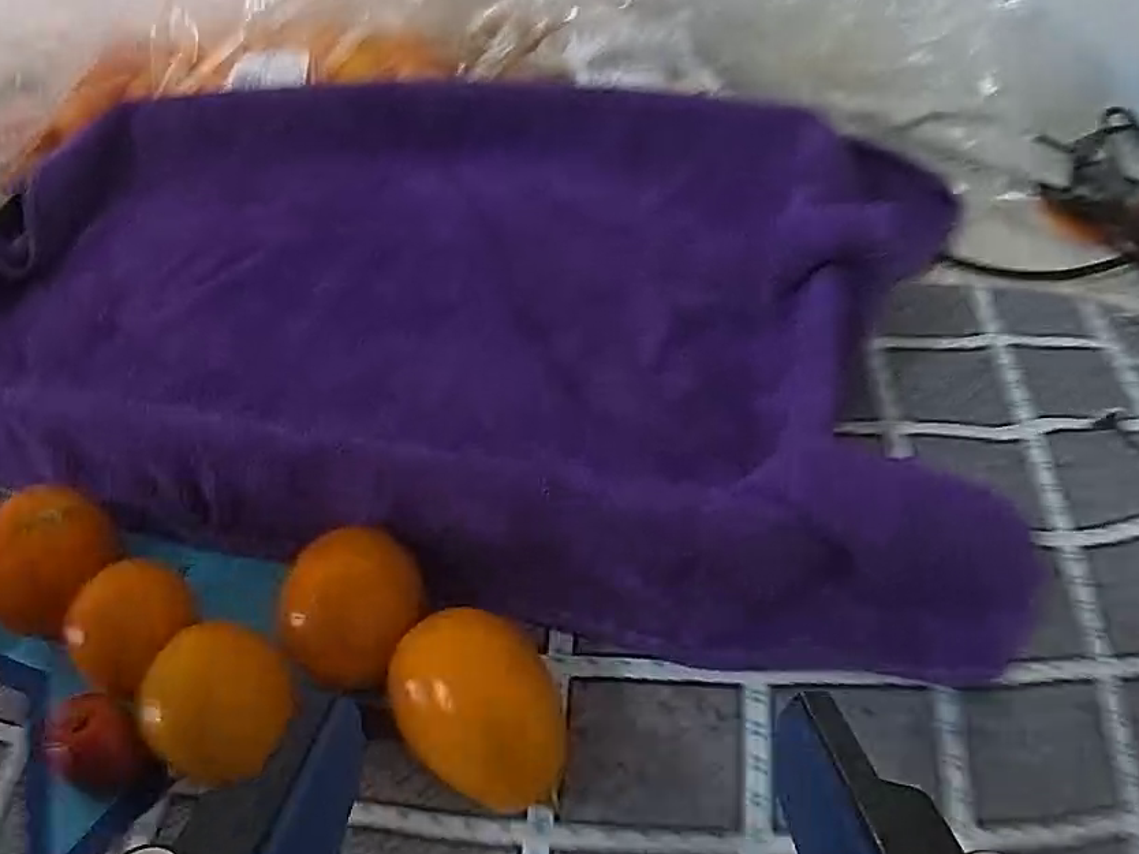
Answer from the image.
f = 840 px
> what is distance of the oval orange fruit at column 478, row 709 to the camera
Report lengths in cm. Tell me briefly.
The oval orange fruit at column 478, row 709 sits about 15.3 cm away.
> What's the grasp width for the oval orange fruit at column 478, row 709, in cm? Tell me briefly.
I'd put it at 3.3 cm.
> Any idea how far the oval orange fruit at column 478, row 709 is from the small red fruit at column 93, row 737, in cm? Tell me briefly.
Approximately 8.6 cm.
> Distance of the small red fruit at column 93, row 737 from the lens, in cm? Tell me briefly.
15.5 cm from the camera.
